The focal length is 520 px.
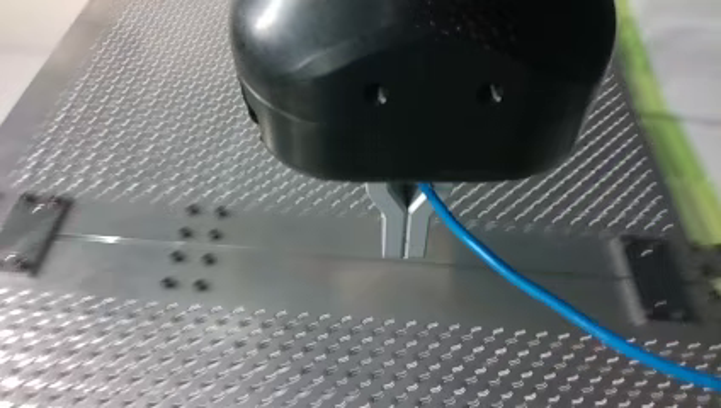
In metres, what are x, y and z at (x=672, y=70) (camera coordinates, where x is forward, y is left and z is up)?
(0.749, -0.443, 0.217)

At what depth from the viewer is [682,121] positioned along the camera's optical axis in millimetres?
674

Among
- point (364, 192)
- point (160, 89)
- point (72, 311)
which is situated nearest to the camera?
point (72, 311)

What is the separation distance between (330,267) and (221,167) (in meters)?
0.184

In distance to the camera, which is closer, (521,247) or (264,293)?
(264,293)

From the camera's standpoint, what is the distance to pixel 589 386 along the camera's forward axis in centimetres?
44.6

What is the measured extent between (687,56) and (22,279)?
91.1cm

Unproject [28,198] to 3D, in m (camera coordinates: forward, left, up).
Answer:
(0.540, 0.353, 0.023)

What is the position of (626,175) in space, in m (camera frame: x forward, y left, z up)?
(0.606, -0.304, 0.052)

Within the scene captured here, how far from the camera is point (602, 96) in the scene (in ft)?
2.287

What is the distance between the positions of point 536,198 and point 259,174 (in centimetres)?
31.2

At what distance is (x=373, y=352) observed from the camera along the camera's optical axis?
459mm

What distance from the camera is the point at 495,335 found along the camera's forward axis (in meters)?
0.472

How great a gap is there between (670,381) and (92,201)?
0.585m

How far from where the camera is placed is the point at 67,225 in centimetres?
52.8

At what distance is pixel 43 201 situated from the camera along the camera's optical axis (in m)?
0.540

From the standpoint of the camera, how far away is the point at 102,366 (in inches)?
17.33

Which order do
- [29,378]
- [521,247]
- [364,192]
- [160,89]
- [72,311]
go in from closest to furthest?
[29,378], [72,311], [521,247], [364,192], [160,89]

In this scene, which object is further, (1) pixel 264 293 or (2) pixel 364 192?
(2) pixel 364 192

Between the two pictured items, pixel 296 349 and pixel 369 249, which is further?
pixel 369 249

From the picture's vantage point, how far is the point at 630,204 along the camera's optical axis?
1.897 ft

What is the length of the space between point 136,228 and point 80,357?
139 millimetres

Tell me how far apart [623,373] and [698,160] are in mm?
323
